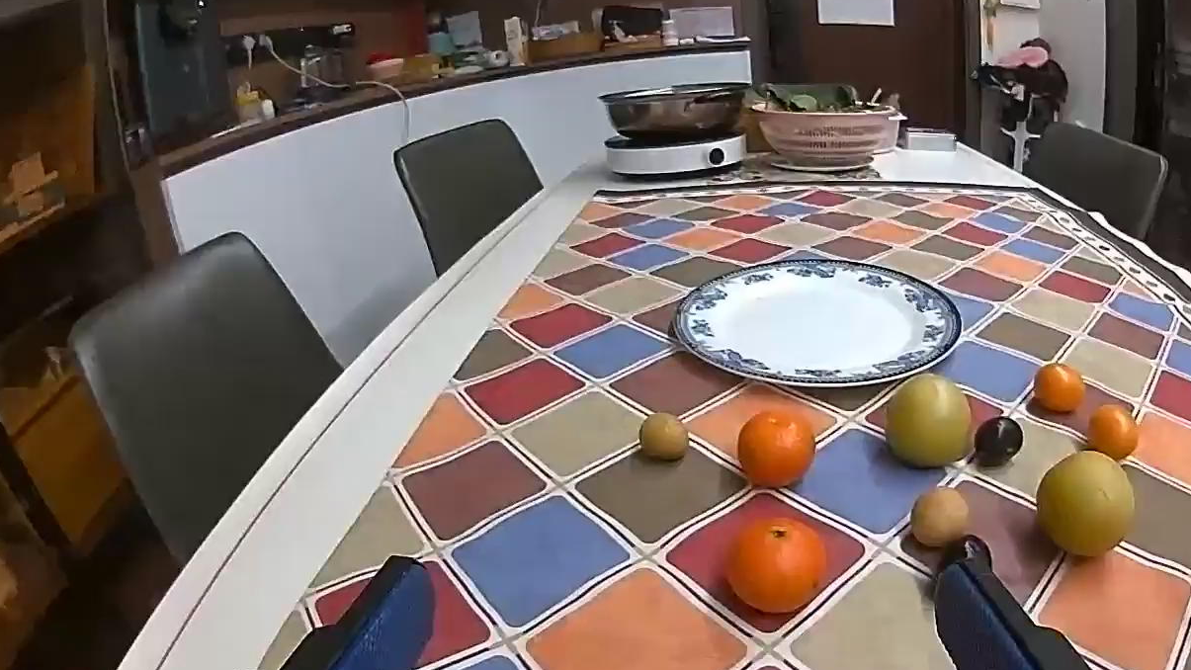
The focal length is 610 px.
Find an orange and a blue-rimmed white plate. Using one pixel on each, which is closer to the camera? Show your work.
Orange: at (777, 558), depth: about 22.8 cm
Blue-rimmed white plate: at (799, 322), depth: about 46.0 cm
Depths: 22.8 < 46.0
Closer: orange
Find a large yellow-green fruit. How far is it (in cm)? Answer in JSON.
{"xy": [1084, 496], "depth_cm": 21.8}
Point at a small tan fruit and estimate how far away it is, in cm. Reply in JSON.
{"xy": [661, 434], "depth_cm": 32.5}
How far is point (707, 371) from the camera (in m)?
0.415
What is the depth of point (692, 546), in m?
0.276
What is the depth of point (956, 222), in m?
0.679
